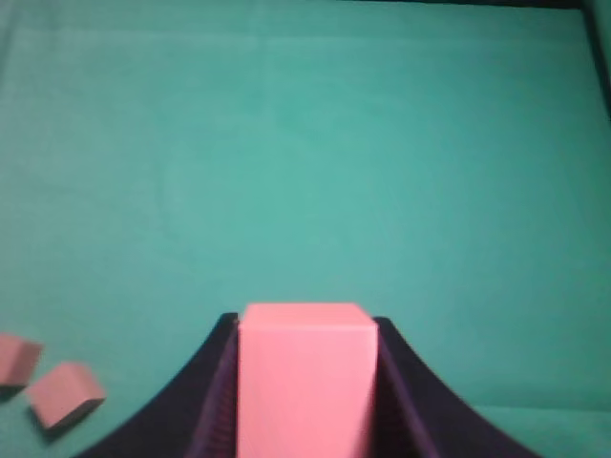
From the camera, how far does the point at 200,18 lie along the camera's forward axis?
1.497ft

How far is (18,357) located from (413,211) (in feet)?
0.998

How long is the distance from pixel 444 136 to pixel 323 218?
129 mm

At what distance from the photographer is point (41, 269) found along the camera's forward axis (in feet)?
1.197

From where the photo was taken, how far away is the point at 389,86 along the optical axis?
424 millimetres

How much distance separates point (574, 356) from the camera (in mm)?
341

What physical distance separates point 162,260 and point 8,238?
12.5 cm

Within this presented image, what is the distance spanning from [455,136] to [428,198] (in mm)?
65

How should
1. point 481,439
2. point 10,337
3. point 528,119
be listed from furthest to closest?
point 528,119 > point 10,337 > point 481,439

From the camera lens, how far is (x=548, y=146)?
1.311ft

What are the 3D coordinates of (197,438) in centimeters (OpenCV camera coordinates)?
(-1.6, 3.3, 6.9)

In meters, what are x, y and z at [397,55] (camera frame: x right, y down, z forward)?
(0.083, -0.145, 0.436)

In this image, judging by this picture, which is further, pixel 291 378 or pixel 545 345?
pixel 545 345

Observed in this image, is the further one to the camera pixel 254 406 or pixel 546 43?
pixel 546 43

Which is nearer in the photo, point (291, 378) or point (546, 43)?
point (291, 378)

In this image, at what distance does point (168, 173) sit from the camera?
395mm

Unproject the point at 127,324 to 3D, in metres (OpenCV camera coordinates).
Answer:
(-0.134, 0.084, 0.351)

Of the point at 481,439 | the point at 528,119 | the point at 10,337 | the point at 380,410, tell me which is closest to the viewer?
the point at 481,439

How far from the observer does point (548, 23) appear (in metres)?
0.448

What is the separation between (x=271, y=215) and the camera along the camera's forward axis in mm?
380

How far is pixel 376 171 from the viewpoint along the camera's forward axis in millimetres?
393

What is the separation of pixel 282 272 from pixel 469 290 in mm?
143

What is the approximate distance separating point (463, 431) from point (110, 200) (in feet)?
1.207
